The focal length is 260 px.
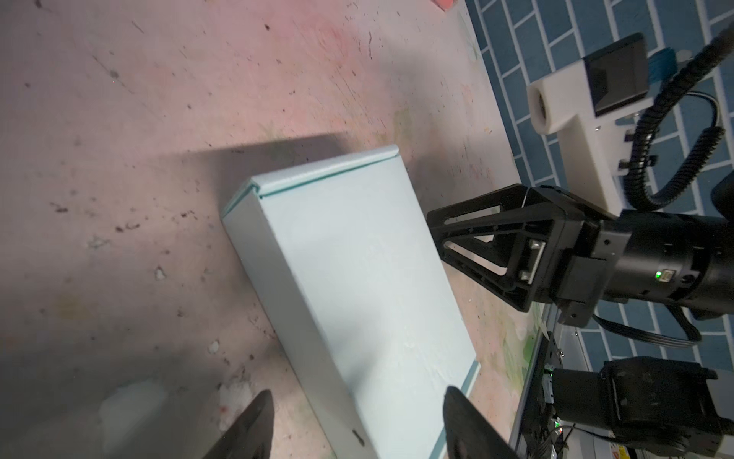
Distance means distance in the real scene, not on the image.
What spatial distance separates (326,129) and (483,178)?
0.29m

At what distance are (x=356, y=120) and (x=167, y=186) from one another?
144 mm

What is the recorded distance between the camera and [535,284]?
165 millimetres

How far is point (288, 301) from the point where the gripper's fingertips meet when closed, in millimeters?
44

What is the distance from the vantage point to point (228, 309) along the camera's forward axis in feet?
0.39

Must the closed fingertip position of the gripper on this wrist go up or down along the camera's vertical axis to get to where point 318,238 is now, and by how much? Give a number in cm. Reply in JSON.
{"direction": "up", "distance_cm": 5.6}

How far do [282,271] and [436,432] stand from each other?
4.41 inches

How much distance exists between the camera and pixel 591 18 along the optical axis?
0.44 m

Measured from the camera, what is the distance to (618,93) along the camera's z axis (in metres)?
0.14

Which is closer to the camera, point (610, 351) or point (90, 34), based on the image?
point (90, 34)

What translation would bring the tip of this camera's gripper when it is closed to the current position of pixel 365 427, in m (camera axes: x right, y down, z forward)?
(0.004, 0.018, 0.013)

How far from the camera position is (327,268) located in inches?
4.31

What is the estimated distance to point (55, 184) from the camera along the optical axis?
0.09 m

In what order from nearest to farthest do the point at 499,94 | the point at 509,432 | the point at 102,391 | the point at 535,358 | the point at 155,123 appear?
the point at 102,391 < the point at 155,123 < the point at 509,432 < the point at 535,358 < the point at 499,94

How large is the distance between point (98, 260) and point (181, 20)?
0.12m

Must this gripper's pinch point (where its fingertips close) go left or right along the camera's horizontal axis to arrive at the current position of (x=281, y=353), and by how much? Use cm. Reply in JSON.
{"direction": "left", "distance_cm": 3.8}

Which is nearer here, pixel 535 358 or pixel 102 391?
pixel 102 391

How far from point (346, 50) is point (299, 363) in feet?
0.74

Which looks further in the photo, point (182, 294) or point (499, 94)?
point (499, 94)

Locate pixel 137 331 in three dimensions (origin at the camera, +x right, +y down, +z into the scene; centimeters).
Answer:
(-8.3, 2.8, 9.7)

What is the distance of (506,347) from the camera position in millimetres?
324

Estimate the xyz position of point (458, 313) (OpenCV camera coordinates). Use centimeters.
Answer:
(6.8, 3.9, 17.3)

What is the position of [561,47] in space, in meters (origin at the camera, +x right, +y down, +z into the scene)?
(0.375, -0.349, 0.474)

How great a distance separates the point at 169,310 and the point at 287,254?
5.4cm

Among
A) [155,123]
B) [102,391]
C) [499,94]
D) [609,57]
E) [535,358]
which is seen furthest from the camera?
[499,94]

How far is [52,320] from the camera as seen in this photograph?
0.08m

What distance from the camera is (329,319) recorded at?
0.345 feet
